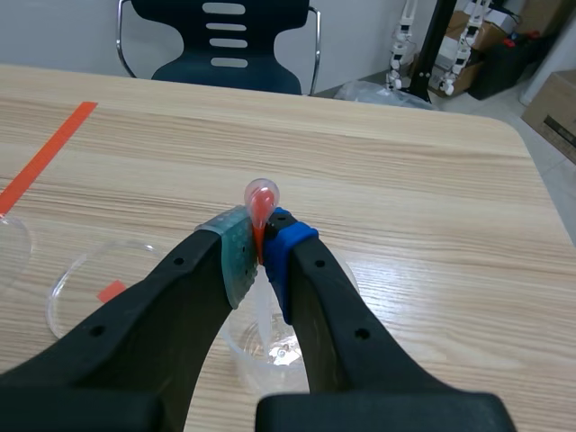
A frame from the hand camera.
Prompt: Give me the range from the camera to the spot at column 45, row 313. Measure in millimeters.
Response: It's roughly 261 mm from the lens.

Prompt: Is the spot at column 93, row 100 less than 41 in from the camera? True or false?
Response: true

